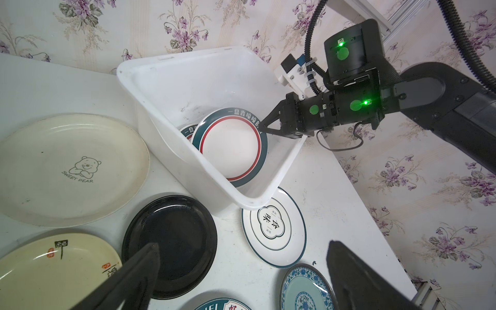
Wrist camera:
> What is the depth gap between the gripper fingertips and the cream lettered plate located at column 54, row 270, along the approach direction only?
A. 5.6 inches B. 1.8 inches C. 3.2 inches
C
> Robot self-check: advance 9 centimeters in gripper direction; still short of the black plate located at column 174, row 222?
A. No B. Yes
B
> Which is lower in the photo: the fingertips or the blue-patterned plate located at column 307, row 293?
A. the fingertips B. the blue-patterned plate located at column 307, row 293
B
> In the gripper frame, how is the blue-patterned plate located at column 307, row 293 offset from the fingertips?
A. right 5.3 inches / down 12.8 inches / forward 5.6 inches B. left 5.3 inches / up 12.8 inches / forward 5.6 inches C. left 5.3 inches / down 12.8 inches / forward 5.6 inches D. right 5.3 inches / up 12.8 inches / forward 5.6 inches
A
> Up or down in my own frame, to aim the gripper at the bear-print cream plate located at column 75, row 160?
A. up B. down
B
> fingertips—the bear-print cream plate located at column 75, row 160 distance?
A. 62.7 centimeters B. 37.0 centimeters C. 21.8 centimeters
B
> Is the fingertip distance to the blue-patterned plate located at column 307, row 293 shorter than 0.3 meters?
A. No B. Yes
A
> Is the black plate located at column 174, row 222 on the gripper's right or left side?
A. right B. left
B
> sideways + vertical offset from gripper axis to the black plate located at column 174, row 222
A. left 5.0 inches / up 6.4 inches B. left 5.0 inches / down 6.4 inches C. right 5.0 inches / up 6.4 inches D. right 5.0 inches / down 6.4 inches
B
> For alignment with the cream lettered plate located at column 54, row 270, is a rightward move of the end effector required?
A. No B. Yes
A
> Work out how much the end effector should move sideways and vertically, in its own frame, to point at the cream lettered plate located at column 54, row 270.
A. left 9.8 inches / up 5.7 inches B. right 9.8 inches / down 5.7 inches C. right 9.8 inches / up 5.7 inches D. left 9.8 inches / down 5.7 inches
D
